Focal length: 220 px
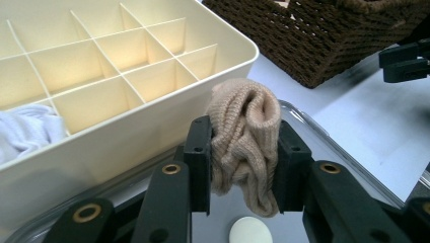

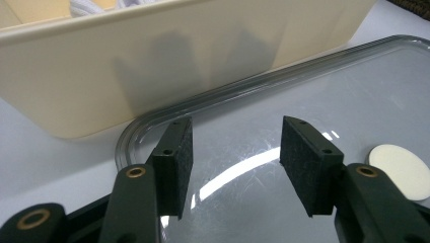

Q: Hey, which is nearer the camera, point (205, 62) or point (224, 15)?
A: point (224, 15)
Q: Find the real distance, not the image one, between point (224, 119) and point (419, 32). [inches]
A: roughly 9.7 inches
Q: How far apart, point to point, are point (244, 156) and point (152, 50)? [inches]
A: roughly 3.2 inches
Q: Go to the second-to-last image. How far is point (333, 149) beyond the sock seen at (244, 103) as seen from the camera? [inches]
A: roughly 5.9 inches
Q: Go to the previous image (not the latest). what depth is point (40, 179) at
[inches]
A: roughly 5.1 inches
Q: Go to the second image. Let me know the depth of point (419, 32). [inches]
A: roughly 9.3 inches
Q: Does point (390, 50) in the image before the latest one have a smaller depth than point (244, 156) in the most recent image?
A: no
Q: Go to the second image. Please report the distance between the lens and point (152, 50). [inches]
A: roughly 4.5 inches
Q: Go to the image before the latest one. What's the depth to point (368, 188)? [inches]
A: roughly 8.8 inches
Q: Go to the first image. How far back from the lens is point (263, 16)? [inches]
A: roughly 12.5 inches
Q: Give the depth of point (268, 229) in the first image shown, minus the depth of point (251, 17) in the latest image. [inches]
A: 1.9 inches
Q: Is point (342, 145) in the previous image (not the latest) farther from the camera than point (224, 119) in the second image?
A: yes
